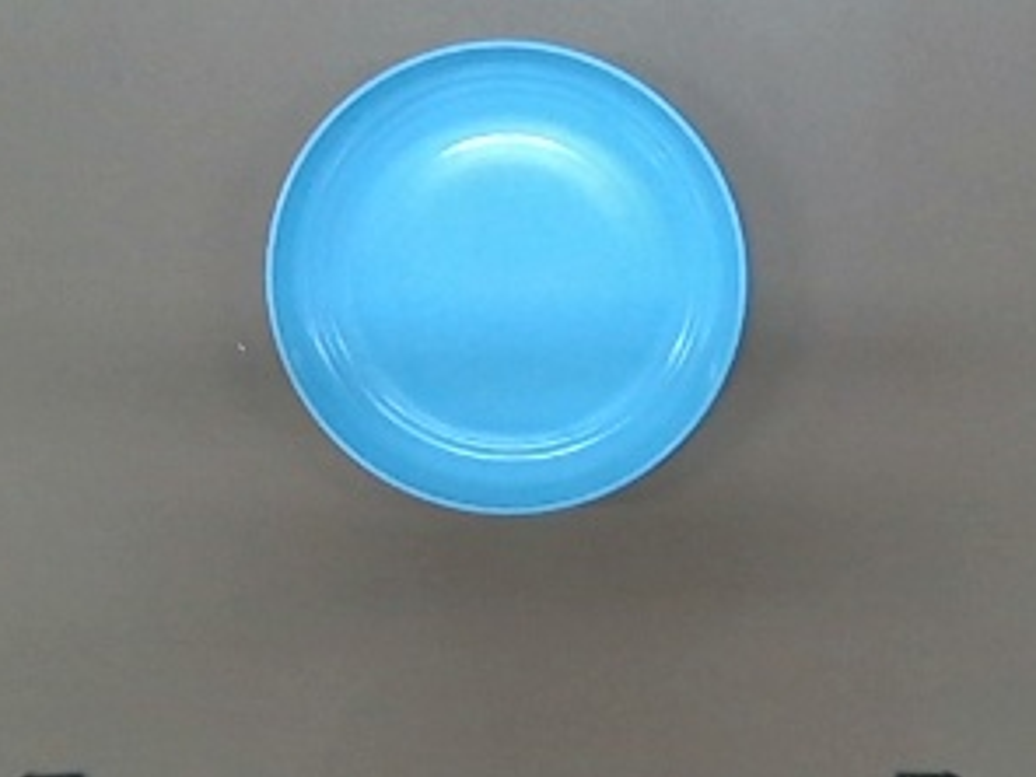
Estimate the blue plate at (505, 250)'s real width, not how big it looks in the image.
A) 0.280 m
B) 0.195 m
B
